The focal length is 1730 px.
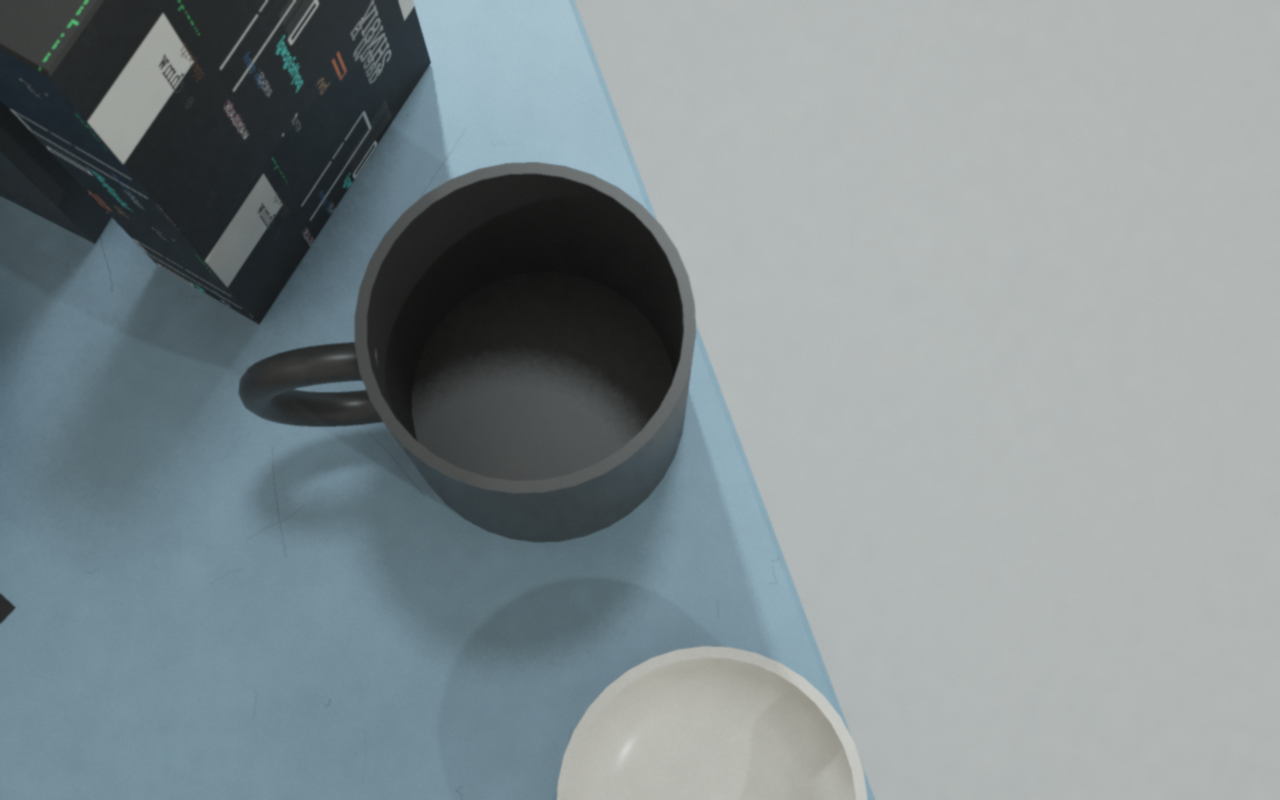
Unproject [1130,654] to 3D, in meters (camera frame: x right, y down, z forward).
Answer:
(0.381, 0.198, 1.345)

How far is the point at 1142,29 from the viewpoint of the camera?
1454mm

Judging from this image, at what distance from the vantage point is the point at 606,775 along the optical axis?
1.580ft

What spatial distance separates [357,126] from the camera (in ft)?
1.651

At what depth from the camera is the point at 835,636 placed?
1348 mm

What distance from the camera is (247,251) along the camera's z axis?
47.6 centimetres

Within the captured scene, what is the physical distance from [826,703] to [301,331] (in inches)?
7.44

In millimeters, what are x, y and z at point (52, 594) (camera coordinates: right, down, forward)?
(-170, 56, 500)

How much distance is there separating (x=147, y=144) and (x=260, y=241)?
96 mm

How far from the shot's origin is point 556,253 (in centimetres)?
49.7

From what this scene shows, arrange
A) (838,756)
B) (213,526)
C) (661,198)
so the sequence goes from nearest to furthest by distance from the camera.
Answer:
1. (838,756)
2. (213,526)
3. (661,198)

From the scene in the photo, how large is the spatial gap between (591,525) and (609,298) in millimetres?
71

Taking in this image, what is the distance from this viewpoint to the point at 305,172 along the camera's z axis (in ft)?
1.589

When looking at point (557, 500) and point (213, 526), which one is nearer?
point (557, 500)

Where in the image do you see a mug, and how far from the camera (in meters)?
(513,351), 0.511 meters

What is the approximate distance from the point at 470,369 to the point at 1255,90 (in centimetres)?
111.7

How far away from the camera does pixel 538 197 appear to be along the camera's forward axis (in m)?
0.450

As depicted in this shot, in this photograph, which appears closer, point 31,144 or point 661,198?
point 31,144
